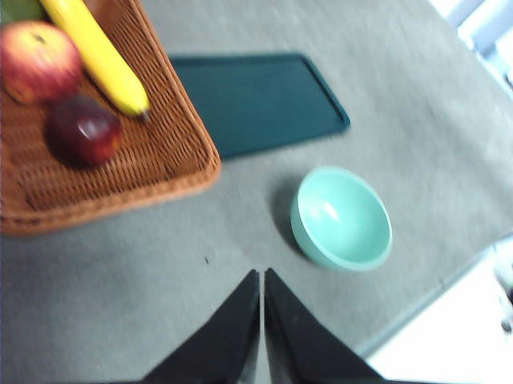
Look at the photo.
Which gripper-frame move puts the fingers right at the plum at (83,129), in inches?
left 5.9 inches; up 0.6 inches; forward 7.8 inches
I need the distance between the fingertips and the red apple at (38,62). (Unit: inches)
11.9 inches
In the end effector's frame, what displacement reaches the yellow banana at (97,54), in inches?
left 6.5 inches; up 2.8 inches; forward 11.2 inches
